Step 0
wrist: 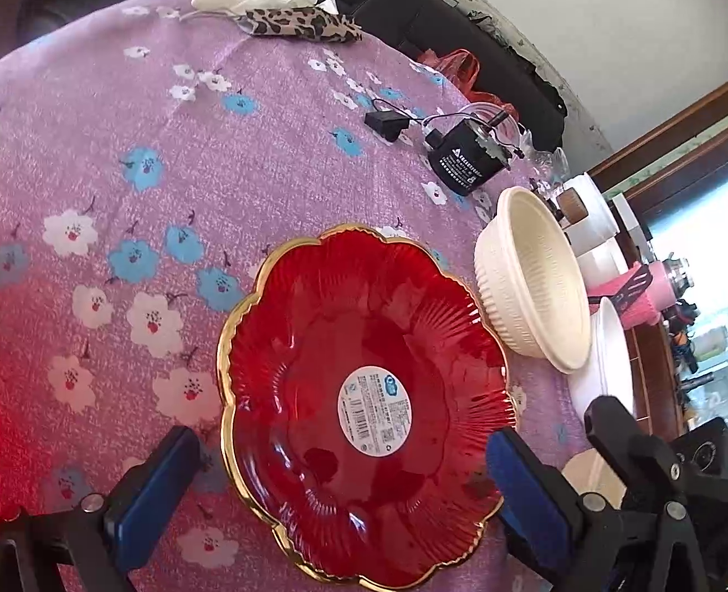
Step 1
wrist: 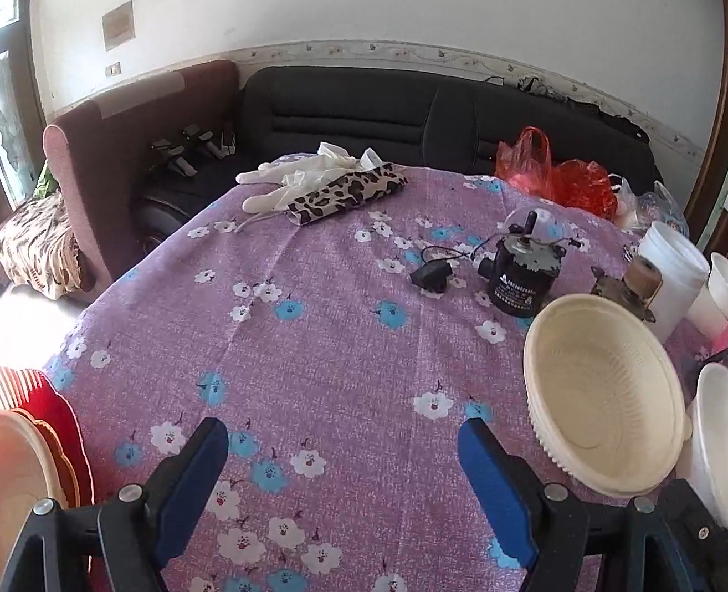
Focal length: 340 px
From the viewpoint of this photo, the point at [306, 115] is 126.3 centimetres away.
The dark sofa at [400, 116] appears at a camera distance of 118.3 centimetres.
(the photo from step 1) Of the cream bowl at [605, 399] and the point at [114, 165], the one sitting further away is the point at [114, 165].
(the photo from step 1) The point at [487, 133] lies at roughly 110.9 centimetres from the camera.
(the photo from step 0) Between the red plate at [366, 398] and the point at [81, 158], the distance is 18.5 centimetres.
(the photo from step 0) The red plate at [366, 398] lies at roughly 15.5 centimetres from the camera.
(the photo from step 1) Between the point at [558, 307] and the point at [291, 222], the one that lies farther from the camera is the point at [291, 222].
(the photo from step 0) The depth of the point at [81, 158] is 11.2 centimetres.
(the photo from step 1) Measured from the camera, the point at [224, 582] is 12.2 centimetres away.
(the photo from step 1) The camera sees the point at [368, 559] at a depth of 14.2 centimetres.
